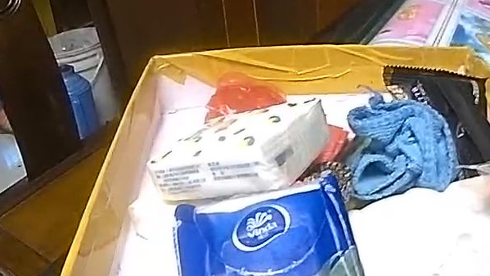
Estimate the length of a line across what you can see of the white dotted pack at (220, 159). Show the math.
Actual span ≈ 8.5 cm
Opposite edges: (150, 175), (328, 136)
Apparent span = sqrt((328 - 150)^2 + (175 - 136)^2) = 182 px
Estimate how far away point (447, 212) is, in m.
0.201
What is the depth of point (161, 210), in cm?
25.8
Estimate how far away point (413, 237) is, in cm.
19.6
